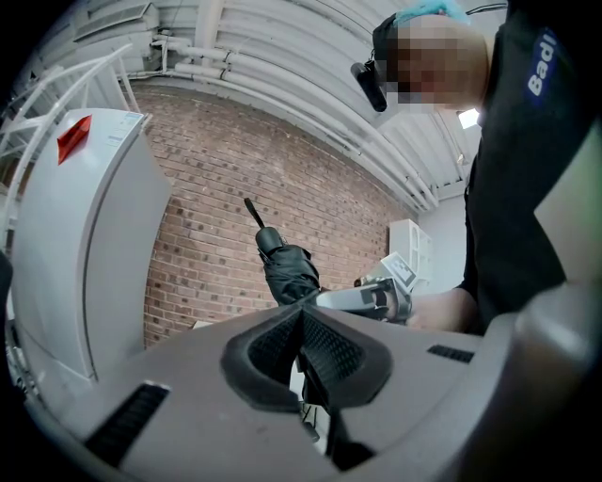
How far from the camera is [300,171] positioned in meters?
1.207

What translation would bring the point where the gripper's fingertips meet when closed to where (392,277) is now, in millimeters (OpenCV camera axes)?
(128, 5, 76)

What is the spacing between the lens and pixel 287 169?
1.146 m

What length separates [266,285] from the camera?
941 mm

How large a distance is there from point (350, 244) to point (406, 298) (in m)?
1.249

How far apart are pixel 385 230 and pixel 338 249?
910 millimetres

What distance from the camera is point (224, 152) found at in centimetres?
91.3

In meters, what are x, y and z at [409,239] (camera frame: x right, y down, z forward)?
(1.302, 0.020, 1.463)

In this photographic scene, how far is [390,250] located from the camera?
1.629 metres

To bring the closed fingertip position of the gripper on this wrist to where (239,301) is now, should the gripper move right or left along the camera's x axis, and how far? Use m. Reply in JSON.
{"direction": "left", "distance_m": 0.412}

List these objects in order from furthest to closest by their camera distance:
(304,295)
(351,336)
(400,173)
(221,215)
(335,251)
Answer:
(400,173)
(335,251)
(221,215)
(304,295)
(351,336)

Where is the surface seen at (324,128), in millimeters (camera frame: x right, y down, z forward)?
(242, -1112, 1223)

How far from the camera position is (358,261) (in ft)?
4.590

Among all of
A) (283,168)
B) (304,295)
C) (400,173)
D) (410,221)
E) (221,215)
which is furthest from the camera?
(400,173)

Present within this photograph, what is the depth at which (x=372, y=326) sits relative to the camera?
0.073 meters

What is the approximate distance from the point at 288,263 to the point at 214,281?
0.826m

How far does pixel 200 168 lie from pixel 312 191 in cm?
91.7

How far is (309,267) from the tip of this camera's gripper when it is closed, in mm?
91

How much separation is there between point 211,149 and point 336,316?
4.192 feet

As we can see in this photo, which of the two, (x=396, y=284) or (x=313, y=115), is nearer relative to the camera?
(x=396, y=284)

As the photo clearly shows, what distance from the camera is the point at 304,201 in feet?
3.874

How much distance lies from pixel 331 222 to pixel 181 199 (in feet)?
3.939

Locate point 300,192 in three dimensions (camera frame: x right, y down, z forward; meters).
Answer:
(-0.005, -0.388, 1.178)

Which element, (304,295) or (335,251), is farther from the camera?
(335,251)

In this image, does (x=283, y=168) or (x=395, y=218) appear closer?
(x=283, y=168)

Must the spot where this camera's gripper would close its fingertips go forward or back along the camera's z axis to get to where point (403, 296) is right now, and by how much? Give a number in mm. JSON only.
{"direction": "forward", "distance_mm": 61}

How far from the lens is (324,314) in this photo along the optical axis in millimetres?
90
